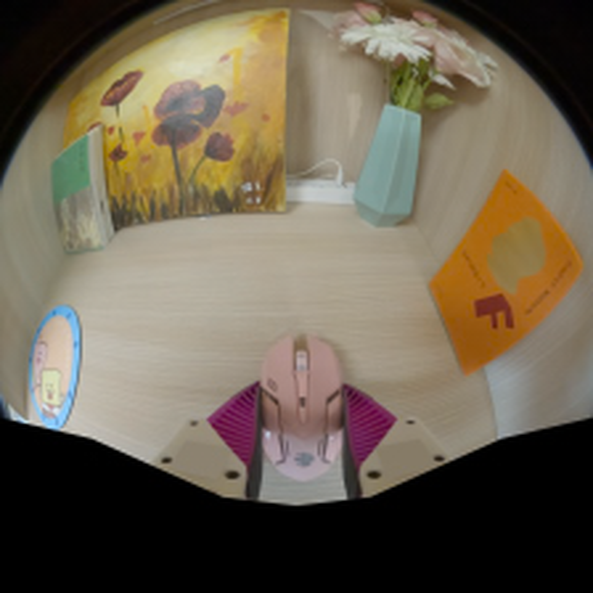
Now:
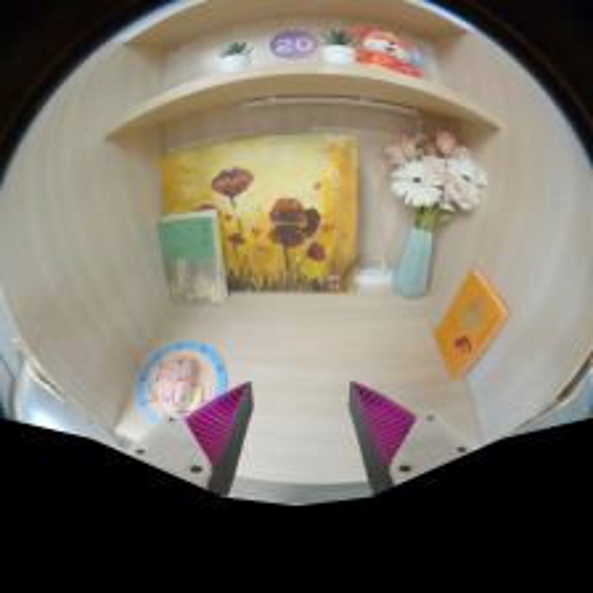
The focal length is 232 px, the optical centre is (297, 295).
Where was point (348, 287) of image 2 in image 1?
[276, 201]
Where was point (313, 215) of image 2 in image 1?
[215, 95]
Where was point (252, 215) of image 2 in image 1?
[136, 117]
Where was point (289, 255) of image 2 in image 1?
[180, 158]
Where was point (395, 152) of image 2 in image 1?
[349, 17]
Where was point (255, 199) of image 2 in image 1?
[141, 97]
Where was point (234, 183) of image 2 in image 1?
[122, 89]
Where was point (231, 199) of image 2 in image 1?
[116, 108]
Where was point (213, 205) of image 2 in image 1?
[98, 122]
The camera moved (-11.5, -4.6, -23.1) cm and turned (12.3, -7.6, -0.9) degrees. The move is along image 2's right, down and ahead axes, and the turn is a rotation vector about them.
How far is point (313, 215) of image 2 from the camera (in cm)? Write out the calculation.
Match in image 1: (215, 95)
Lens distortion: too large to triangulate
Depth by eye ≈ 50.8 cm
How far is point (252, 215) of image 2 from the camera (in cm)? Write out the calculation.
Match in image 1: (136, 117)
Lens distortion: too large to triangulate
Depth by eye ≈ 52.1 cm
